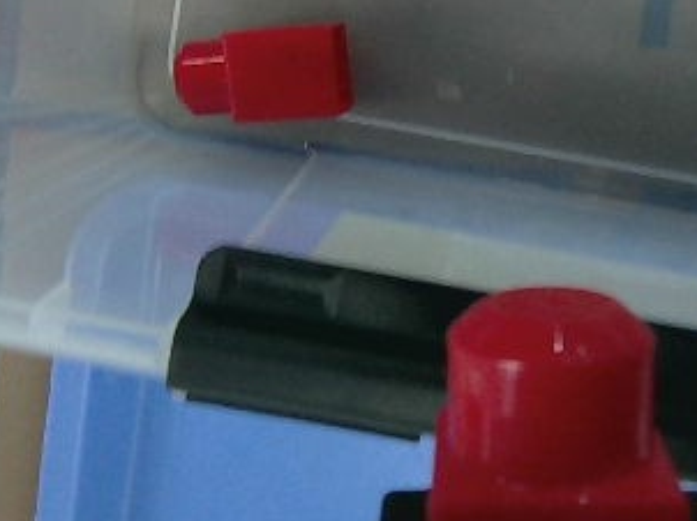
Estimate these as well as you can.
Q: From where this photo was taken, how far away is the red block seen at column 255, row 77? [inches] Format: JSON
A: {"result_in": 14.0}
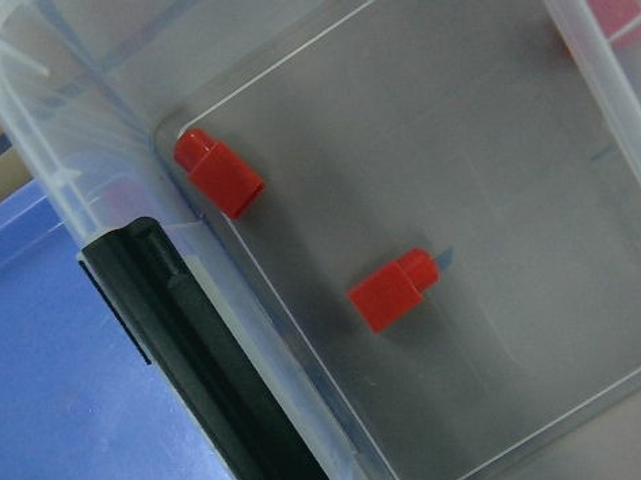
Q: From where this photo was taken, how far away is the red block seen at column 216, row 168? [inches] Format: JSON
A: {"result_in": 15.3}
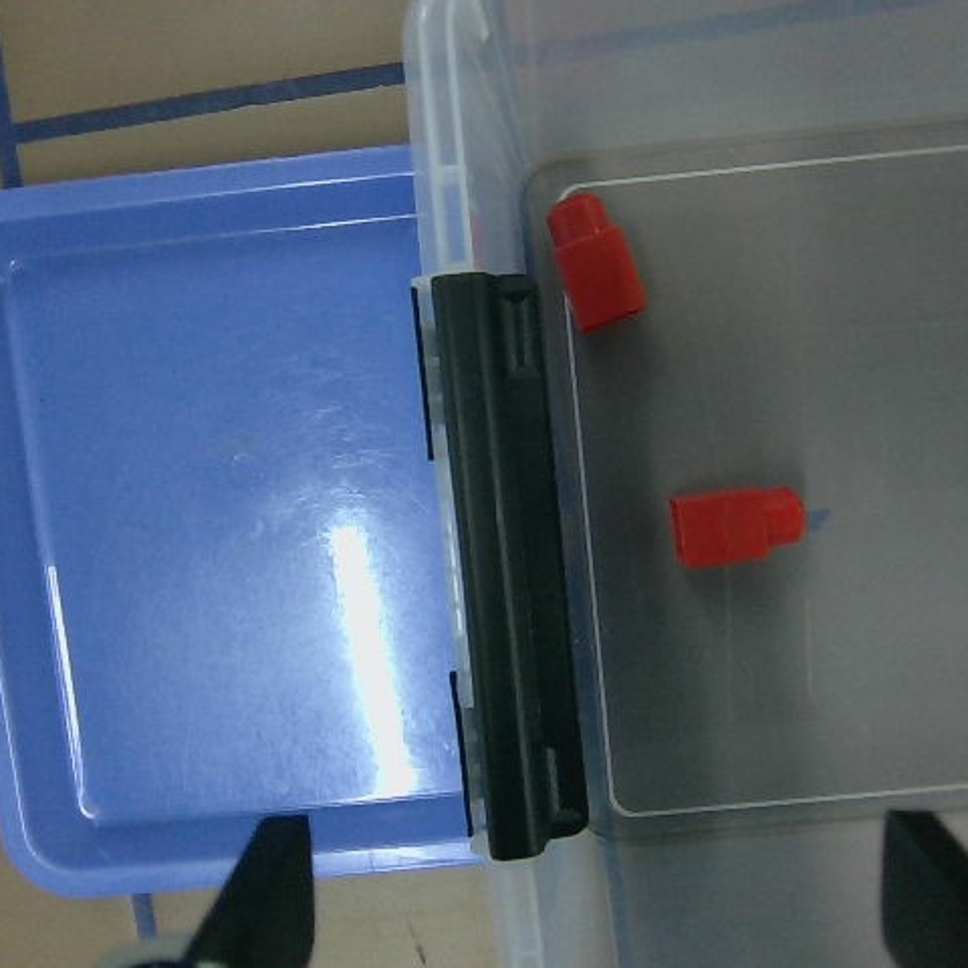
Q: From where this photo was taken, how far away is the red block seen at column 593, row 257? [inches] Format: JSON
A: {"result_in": 16.1}
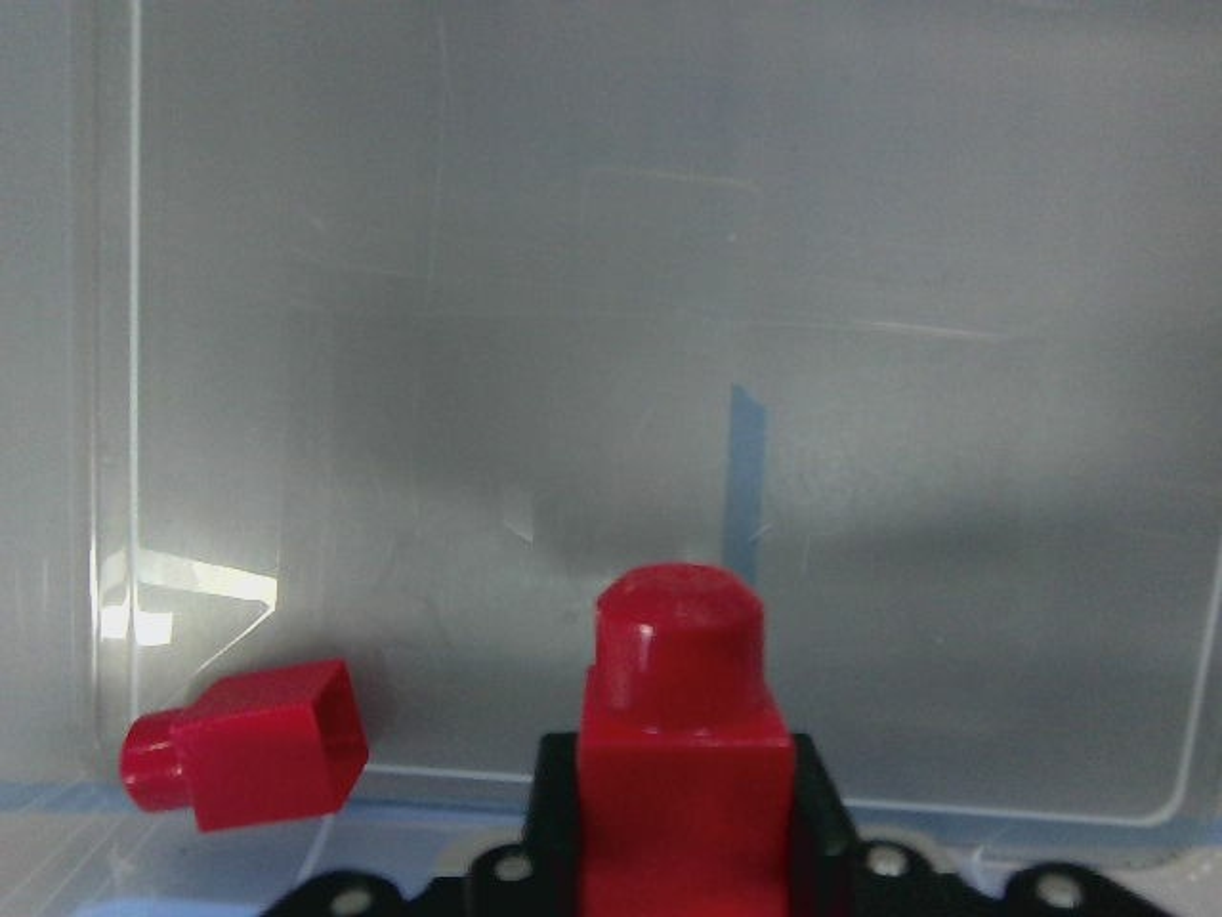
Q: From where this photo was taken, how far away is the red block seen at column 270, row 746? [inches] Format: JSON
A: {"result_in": 8.7}
